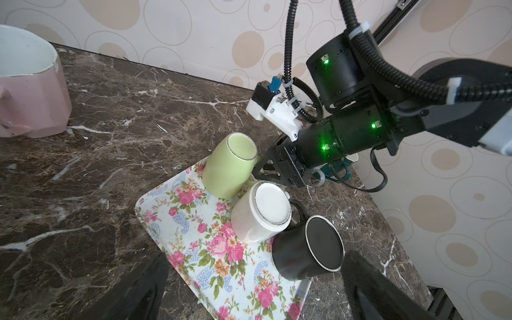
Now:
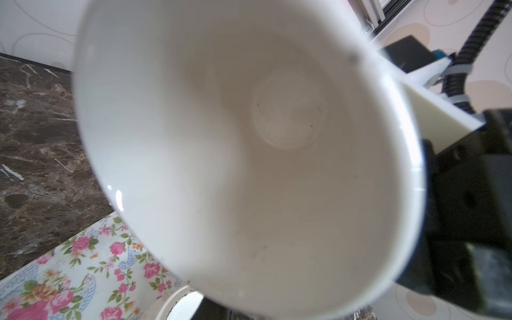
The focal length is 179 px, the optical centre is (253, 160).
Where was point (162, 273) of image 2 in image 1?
[243, 192]
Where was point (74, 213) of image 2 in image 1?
[193, 153]
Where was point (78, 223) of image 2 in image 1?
[195, 158]
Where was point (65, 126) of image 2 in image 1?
[178, 104]
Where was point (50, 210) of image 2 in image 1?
[182, 149]
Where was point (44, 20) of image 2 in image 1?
[161, 38]
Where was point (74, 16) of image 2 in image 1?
[177, 32]
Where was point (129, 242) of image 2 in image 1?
hidden
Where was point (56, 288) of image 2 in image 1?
[194, 187]
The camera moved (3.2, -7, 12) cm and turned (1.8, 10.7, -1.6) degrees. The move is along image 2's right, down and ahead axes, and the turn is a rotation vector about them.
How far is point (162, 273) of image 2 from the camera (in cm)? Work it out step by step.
Match in image 1: (243, 192)
Lens distortion: small, but non-square pixels can throw off triangulation
Depth by eye ≈ 24.3 cm
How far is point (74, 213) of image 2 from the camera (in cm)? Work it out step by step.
Match in image 1: (193, 153)
Lens distortion: small
With the camera's turn undone = (193, 153) rotated by (-1.8, -10.7, 1.6) degrees = (153, 156)
Disparity in x = 153 - 74 = 79 px
Pixels from centre = 153 - 253 = -100 px
Depth = (focal length * move right - pixels from centre * move ahead) / disparity = (179 * 3.2 - (-100) * 12) / 79 = (572.8 - (-1200)) / 79 = 1772.8 / 79 = 22.4 cm
